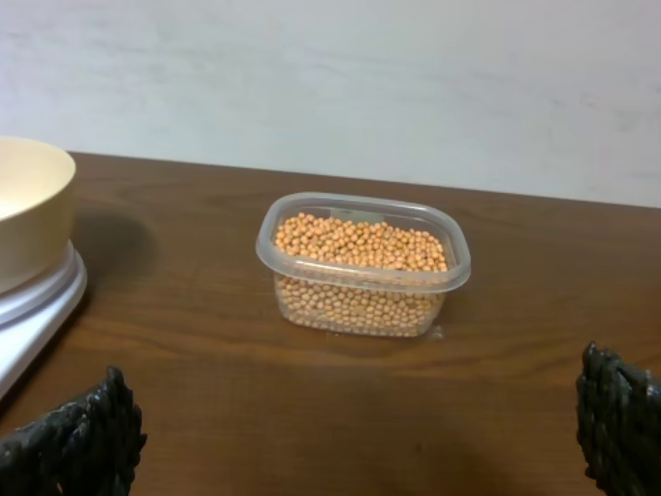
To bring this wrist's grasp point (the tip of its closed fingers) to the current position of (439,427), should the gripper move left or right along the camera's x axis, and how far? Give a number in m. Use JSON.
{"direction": "right", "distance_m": 0.067}

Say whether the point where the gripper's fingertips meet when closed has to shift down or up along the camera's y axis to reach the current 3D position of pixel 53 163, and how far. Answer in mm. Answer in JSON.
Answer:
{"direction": "up", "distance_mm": 100}

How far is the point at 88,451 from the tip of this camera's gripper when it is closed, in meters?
0.05

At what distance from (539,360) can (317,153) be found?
0.38 metres

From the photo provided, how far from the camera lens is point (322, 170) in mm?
606

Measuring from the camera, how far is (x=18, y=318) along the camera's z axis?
30.1 cm

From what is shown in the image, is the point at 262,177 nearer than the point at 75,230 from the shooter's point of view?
No

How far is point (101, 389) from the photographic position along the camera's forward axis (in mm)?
90

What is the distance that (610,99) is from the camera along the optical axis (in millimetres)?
550

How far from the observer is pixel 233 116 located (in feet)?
1.88

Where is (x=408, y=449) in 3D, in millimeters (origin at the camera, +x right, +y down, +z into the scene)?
(47, 122, 268)

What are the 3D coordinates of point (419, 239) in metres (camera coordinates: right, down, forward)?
(0.075, -0.008, 0.376)

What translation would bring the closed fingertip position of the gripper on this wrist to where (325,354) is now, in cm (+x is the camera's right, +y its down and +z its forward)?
(-0.6, 4.4, 23.4)

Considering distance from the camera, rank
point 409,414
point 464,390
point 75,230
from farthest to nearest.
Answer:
point 75,230 → point 464,390 → point 409,414

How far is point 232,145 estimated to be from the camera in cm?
59.2

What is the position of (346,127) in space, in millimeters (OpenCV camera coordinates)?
(21, -156, 577)

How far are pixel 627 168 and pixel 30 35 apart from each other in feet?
2.54

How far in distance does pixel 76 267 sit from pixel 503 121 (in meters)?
0.51

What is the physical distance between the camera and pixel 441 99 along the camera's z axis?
0.56 metres

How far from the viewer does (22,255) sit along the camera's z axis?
287 mm

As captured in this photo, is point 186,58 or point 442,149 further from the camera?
point 442,149

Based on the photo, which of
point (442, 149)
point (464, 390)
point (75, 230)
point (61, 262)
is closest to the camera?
point (464, 390)

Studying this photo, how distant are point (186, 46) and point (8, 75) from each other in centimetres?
22.6

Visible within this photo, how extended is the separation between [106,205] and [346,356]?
328mm

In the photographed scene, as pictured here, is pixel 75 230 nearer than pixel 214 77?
Yes

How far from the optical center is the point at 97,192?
1.694 feet

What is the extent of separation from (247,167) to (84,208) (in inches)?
8.10
